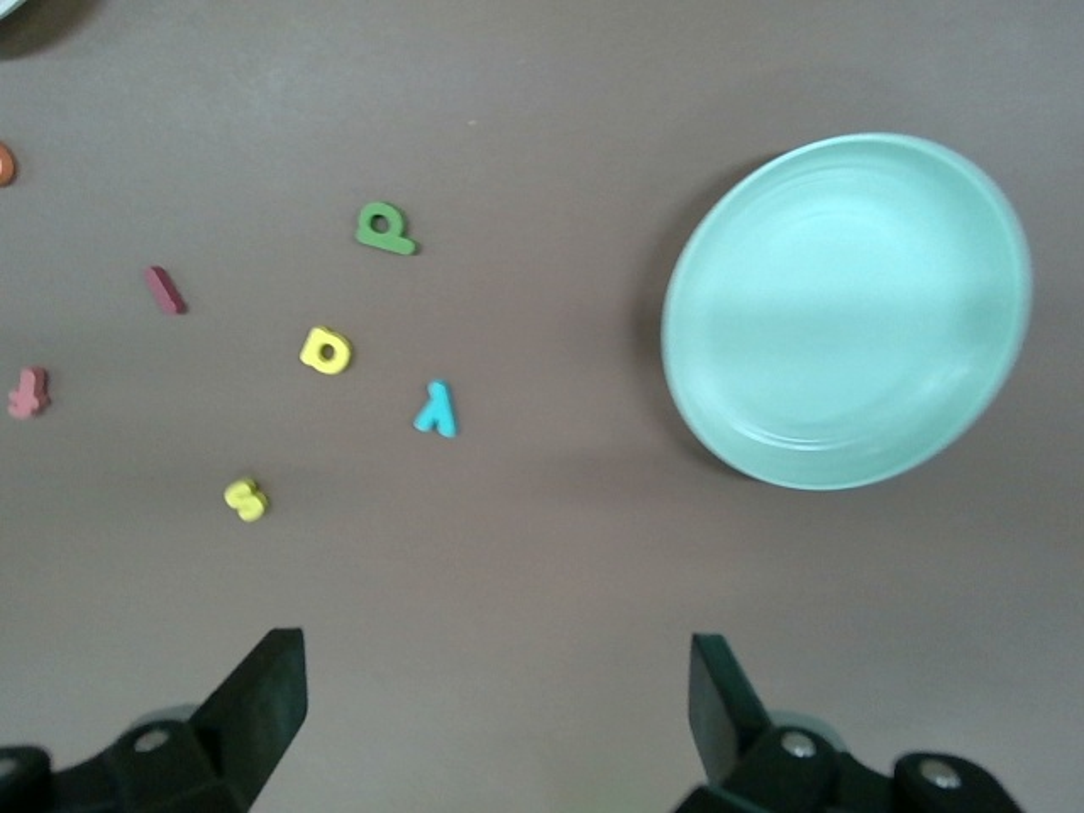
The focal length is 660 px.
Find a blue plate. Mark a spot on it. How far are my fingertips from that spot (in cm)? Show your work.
Where the fingertips would meet: pixel (503, 647), depth ≈ 16.4 cm
Blue plate: pixel (849, 297), depth ≈ 37.7 cm
Ahead = object depth - fingertip depth = 37.7 - 16.4 = 21.3 cm
Right of the fingertips ≈ 18.6 cm
Down from the fingertips ≈ -12.4 cm
Total distance = √(ahead² + right² + down²) = √(21.3² + 18.6² + (-12.4)²) = 30.9 cm
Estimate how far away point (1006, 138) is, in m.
0.35
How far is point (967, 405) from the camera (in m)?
0.38
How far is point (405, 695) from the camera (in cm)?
48.1
